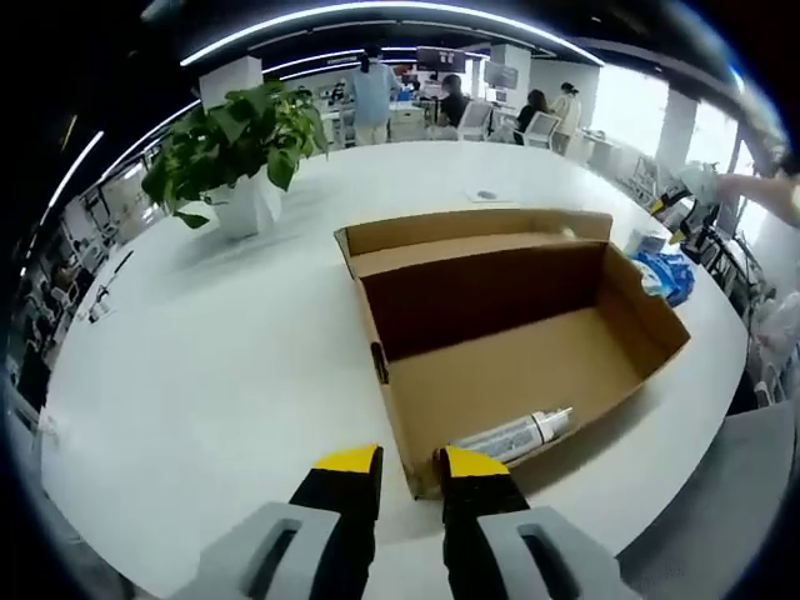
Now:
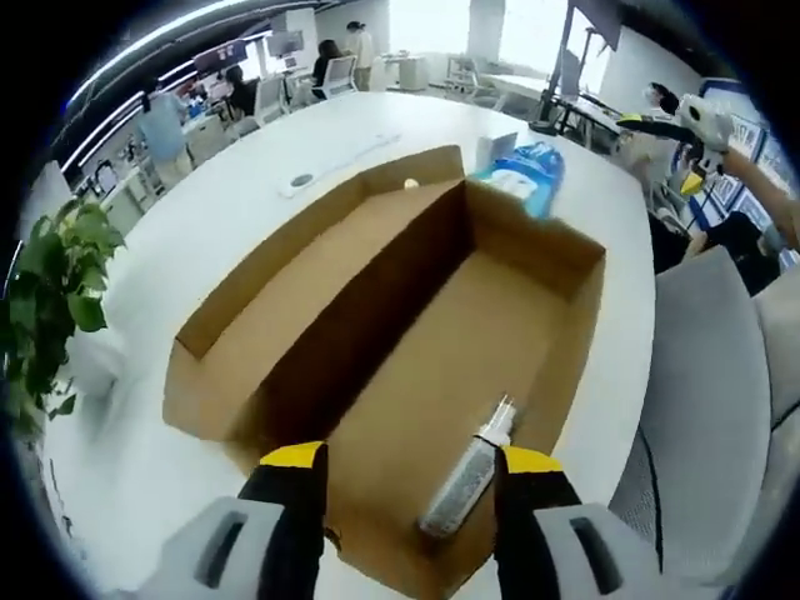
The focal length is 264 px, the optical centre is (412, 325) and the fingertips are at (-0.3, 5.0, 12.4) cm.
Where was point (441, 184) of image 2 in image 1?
[589, 239]
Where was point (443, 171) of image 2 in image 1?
[594, 232]
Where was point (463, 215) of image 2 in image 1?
[597, 275]
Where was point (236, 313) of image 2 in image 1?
[397, 245]
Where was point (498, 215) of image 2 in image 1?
[620, 281]
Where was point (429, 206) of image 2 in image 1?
[572, 248]
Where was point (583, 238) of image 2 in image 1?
[677, 321]
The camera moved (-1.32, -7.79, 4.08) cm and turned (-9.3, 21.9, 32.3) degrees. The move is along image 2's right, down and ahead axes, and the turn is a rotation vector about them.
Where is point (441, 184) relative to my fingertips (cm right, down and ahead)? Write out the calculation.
In image 1: (589, 239)
Lens distortion: too large to triangulate
Depth ~ 23.4 cm
Right of the camera ~ 2.9 cm
Down from the camera ~ -14.0 cm
Offset = (right, down, depth) - fingertips = (2.9, -14.0, 23.4) - (-0.3, 5.0, 12.4) = (3.2, -19.0, 11.0) cm
Between the fingers? no
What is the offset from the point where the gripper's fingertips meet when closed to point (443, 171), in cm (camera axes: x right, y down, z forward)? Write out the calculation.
In image 1: (594, 232)
Lens distortion: too large to triangulate
Depth ~ 23.9 cm
Right of the camera ~ 3.2 cm
Down from the camera ~ -15.9 cm
Offset = (right, down, depth) - fingertips = (3.2, -15.9, 23.9) - (-0.3, 5.0, 12.4) = (3.5, -20.9, 11.5) cm
Between the fingers? no
